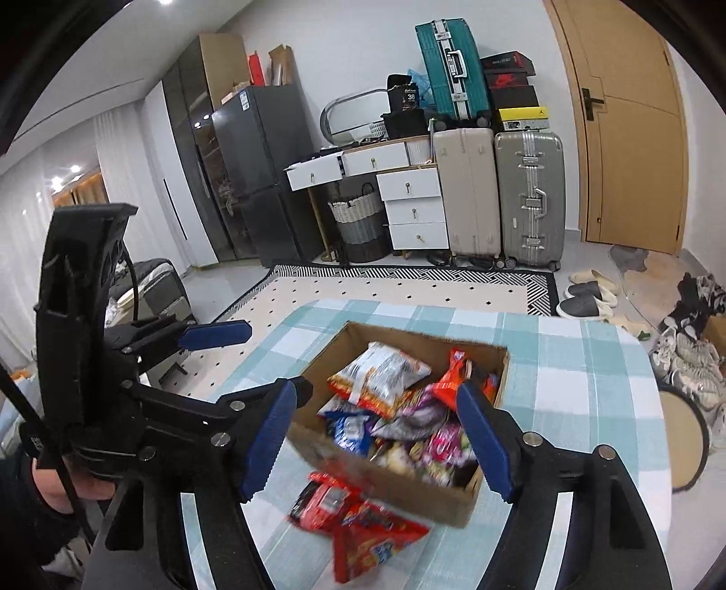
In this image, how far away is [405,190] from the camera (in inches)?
56.48

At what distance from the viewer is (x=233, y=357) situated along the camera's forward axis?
51.19 inches

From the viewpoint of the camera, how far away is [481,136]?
1.095 metres

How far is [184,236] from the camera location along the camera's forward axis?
2.640 metres

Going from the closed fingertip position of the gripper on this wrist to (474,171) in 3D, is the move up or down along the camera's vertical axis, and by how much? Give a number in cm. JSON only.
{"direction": "up", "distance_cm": 75.9}

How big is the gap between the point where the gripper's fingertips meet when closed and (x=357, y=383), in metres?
0.140

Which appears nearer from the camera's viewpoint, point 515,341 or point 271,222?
point 515,341

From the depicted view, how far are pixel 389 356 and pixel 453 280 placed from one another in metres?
1.241

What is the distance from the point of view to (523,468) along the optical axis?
0.206 feet

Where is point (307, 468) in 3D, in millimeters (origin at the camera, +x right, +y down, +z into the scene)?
(-80, 181, 284)

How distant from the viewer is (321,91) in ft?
5.304

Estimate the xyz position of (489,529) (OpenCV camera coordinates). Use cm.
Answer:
(10.5, 20.0, 18.4)

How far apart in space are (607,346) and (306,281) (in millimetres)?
1749

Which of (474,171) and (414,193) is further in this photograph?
(414,193)

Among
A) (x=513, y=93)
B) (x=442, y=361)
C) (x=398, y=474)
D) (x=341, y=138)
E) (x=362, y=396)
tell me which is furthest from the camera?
(x=341, y=138)

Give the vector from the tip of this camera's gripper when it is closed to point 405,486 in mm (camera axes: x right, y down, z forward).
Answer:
(20, 84, 37)

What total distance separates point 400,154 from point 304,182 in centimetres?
65.7

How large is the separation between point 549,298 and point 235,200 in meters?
2.423

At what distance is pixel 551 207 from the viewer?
1.123 metres

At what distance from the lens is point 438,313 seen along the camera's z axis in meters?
0.477

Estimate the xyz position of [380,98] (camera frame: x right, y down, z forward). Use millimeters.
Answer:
(35, -1488, 1498)

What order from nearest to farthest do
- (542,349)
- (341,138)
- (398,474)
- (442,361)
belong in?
1. (398,474)
2. (442,361)
3. (542,349)
4. (341,138)

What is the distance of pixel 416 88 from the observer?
1.129 m

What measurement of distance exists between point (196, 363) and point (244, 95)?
1.797 metres

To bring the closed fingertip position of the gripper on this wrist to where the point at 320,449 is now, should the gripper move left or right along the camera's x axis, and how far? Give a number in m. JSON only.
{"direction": "left", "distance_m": 0.046}

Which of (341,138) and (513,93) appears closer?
(513,93)

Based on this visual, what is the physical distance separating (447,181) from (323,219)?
1.002 meters
